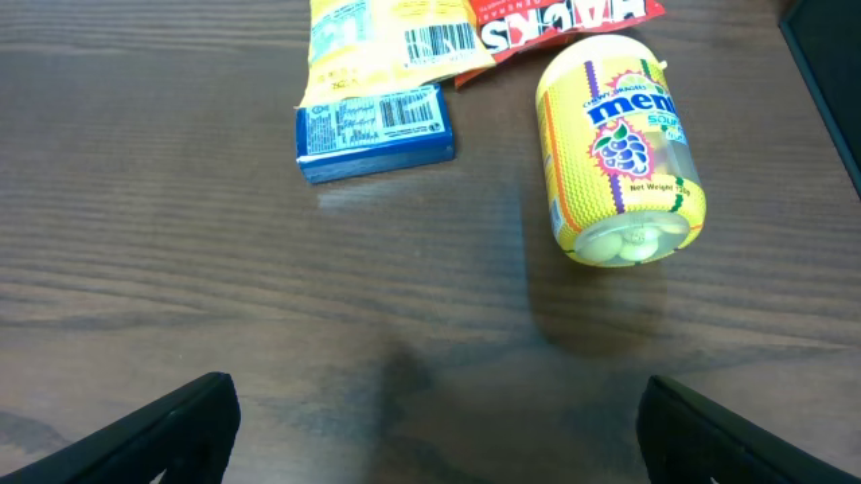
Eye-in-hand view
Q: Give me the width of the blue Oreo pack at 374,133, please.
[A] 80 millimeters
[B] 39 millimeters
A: B
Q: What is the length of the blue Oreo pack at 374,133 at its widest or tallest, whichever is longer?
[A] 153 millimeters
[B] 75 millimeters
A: B
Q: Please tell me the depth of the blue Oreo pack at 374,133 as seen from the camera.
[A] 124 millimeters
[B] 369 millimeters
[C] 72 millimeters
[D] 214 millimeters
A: D
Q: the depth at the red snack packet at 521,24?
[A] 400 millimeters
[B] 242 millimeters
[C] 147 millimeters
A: B
